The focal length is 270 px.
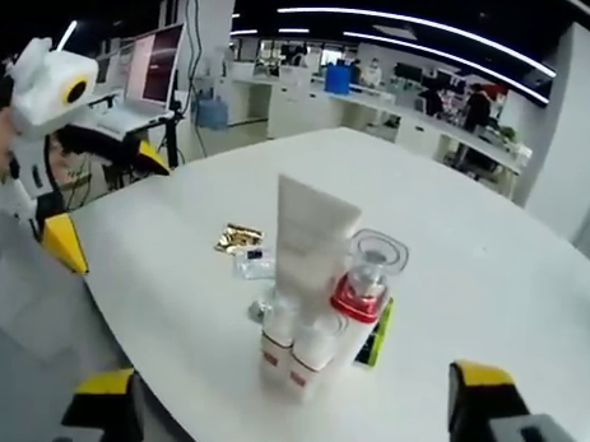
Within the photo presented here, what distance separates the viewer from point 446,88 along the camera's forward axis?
3.447m

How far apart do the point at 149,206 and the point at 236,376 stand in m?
0.370

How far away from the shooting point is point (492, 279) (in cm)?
40.1

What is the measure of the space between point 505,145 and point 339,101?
2.113 meters

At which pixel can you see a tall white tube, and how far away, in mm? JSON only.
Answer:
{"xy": [309, 242], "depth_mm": 178}

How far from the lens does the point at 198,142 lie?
2808mm

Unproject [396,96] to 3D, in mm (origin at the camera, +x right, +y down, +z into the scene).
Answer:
(1635, -2073, 3816)

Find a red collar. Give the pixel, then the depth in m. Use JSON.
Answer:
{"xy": [356, 301], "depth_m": 0.168}

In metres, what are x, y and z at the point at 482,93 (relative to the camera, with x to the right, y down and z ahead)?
(2.513, -1.825, 2.691)

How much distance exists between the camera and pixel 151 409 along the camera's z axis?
0.603 feet

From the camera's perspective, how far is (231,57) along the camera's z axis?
3.171m

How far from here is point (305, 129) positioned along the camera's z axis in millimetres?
2718

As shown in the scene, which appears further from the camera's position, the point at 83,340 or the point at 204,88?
the point at 204,88

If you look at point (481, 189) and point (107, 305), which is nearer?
point (107, 305)

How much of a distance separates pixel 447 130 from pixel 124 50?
2564mm

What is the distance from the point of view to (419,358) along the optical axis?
0.861ft

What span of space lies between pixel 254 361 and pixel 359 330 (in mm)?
132

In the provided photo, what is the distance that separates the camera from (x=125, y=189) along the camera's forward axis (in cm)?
51.2

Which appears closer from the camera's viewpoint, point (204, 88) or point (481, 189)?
point (481, 189)

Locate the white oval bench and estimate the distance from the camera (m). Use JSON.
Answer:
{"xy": [502, 315], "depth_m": 0.326}
